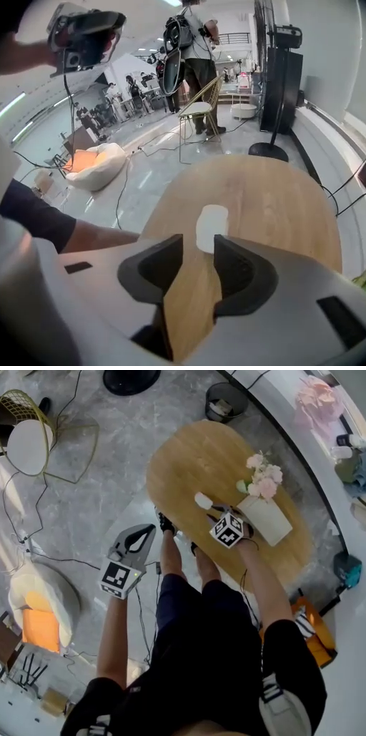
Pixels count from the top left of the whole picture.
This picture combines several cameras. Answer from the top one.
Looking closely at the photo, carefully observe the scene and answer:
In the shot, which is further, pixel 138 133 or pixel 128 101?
pixel 128 101

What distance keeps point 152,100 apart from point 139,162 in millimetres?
3806

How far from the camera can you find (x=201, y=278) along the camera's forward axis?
0.538 ft

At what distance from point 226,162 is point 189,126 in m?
1.736

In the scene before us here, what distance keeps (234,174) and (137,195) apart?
982mm

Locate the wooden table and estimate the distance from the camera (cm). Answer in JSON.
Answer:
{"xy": [280, 186], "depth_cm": 22.1}

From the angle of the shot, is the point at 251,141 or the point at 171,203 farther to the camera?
the point at 251,141

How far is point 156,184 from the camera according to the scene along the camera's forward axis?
41.83 inches

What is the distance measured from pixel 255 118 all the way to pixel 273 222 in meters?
2.133

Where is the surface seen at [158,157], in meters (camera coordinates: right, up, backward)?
(-0.308, 0.320, -1.356)

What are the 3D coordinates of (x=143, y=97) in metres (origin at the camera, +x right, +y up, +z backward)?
(-1.483, 2.998, -3.193)

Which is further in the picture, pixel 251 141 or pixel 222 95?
pixel 222 95

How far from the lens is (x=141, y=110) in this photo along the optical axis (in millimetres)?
3406

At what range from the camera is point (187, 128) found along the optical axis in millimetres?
1738

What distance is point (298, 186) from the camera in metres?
0.200

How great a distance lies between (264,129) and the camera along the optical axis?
1.169 metres

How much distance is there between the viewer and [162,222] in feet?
0.864

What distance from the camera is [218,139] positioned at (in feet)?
4.266
